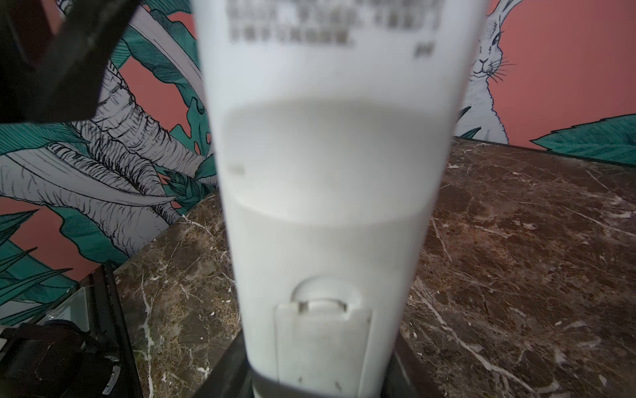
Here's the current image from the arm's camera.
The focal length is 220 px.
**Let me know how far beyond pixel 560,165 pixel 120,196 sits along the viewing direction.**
17.3 cm

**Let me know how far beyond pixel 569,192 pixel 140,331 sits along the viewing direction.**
5.9 cm

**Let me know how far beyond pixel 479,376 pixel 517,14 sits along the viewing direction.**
11.3 cm

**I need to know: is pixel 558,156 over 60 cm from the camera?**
no

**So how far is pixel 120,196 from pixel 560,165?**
92.5 cm

